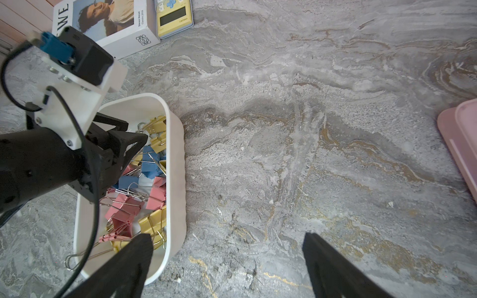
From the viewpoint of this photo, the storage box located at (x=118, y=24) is 0.347m away.
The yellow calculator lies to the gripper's left.
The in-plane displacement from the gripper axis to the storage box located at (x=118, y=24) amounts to 0.234m left and 0.147m up.
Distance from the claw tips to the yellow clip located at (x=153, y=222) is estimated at 0.216m.
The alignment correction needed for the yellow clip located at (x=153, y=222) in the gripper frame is 0.121m left and 0.130m down.
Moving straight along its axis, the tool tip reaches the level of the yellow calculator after 0.365m.
